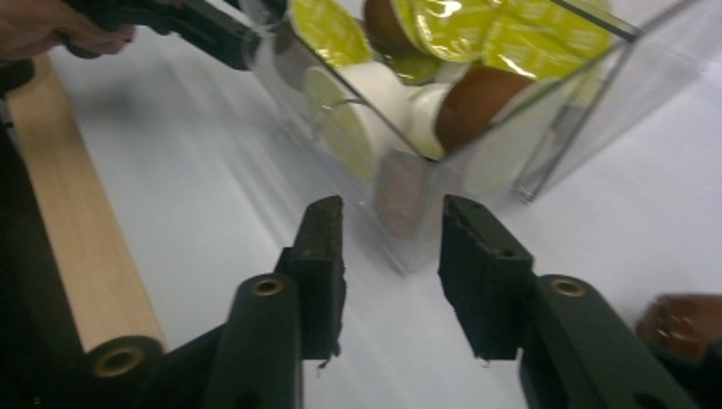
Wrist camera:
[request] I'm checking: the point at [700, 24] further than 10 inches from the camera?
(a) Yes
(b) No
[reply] b
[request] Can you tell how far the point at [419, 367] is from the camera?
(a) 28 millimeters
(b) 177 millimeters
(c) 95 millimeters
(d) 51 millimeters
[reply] b
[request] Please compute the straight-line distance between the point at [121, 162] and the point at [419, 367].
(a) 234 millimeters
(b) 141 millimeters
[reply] a
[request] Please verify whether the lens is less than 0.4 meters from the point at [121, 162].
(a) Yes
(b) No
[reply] a
